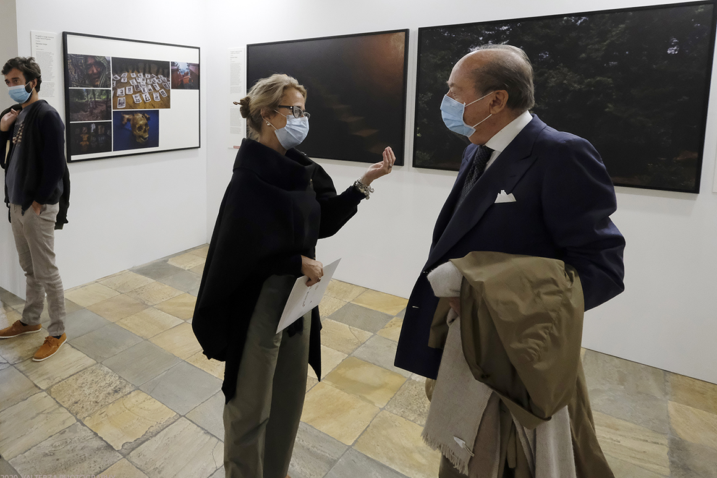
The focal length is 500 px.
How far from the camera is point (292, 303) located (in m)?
1.83

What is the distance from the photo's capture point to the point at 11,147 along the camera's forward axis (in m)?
3.57

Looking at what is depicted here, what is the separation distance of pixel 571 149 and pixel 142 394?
9.52 feet

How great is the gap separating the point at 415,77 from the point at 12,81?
307cm

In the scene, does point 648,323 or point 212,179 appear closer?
point 648,323

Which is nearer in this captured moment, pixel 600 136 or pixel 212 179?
pixel 600 136

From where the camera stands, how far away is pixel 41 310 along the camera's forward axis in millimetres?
3834

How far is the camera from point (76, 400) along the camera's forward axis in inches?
120

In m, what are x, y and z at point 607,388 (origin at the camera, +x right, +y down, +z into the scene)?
(1.69, 1.01, 3.37)

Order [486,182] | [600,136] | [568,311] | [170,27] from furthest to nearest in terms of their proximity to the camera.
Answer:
[170,27] > [600,136] > [486,182] > [568,311]

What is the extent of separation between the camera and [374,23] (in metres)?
4.53

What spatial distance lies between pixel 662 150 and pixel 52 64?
4.92 metres

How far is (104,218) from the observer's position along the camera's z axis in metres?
5.00

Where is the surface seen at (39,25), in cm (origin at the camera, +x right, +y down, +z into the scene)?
(-271, -182, 419)

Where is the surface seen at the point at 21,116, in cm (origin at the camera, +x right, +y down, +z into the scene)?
(-240, -87, 351)

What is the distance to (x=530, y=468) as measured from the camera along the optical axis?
1.45 metres

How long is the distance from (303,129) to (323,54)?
3.15 meters

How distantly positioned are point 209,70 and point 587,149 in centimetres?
531

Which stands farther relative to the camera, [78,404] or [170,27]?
[170,27]

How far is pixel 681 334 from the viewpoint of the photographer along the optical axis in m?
3.53

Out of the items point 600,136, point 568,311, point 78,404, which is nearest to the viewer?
point 568,311

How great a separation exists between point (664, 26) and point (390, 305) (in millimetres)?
3009

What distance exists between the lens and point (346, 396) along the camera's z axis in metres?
3.20
